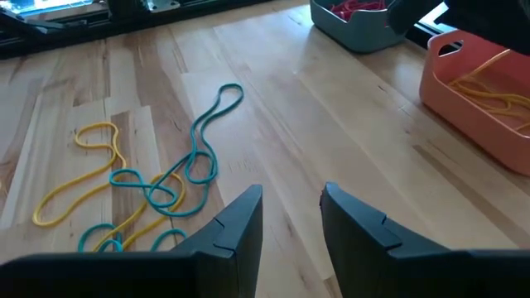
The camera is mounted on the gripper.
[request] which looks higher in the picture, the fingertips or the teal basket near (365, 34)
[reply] the teal basket near (365, 34)
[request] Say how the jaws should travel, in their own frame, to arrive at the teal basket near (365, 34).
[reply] 0.108 meters to the right / 0.073 meters up / 0.269 meters forward
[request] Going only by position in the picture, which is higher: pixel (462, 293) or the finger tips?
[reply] the finger tips
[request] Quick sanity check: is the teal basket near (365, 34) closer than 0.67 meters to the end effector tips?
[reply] yes
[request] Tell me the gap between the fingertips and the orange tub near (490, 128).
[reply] 0.207 meters
